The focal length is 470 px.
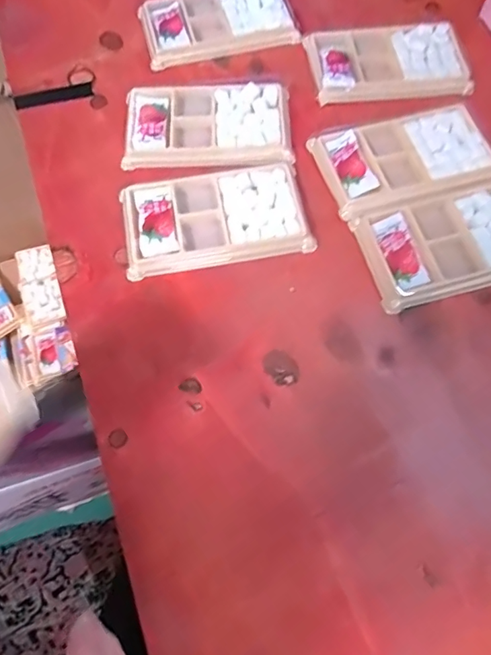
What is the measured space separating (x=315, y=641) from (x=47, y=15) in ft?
1.812

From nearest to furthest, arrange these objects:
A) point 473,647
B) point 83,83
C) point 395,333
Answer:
point 473,647 → point 395,333 → point 83,83

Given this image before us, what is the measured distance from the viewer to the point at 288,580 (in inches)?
10.49

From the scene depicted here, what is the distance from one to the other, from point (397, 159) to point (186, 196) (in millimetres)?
168

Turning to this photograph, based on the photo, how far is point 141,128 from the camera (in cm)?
38.7

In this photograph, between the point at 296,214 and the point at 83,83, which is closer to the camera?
the point at 296,214

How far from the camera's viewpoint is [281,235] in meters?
0.347

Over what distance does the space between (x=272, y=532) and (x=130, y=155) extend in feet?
0.978

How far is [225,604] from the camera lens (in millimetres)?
261

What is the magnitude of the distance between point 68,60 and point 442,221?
1.181 ft

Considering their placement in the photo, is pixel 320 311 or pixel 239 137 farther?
pixel 239 137

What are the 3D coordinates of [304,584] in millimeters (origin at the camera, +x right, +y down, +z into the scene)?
(33, 144, 266)

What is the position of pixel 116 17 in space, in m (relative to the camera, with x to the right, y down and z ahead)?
(-0.125, -0.300, 0.457)

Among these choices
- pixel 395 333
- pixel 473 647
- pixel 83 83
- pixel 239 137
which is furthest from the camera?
pixel 83 83

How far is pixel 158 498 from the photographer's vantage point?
0.283 m

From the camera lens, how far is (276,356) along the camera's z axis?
321 millimetres

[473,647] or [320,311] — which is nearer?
[473,647]

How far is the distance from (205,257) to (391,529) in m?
0.215

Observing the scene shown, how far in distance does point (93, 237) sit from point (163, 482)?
0.621 feet

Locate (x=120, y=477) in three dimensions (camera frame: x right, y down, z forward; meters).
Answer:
(-0.076, 0.091, 0.288)

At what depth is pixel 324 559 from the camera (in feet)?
0.890

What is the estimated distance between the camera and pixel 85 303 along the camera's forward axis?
0.338 meters

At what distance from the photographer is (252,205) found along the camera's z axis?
356mm
